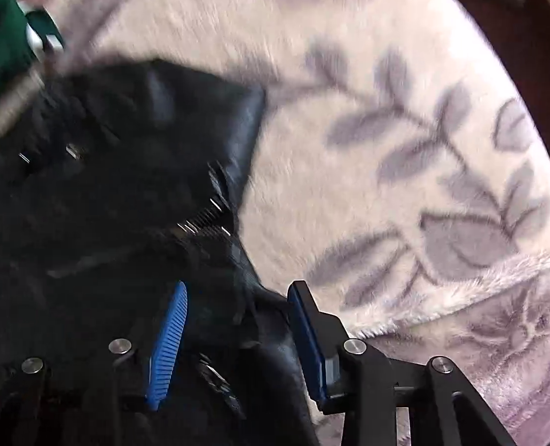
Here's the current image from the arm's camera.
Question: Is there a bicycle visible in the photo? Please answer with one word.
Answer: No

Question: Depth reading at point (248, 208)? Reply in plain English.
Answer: Depth: 22.6 cm.

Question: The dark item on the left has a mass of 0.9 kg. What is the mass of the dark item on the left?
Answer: 0.9 kg

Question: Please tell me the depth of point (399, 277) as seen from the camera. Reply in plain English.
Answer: About 20.9 cm.

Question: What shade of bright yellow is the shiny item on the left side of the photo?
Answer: The shiny item on the left is black, not yellow.

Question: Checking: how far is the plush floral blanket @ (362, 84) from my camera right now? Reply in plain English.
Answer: 20.9 cm, roughly.

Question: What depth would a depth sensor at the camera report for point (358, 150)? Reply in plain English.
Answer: Roughly 21.2 cm.

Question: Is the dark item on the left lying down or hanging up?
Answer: Lying down

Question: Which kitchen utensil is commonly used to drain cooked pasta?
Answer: A colander

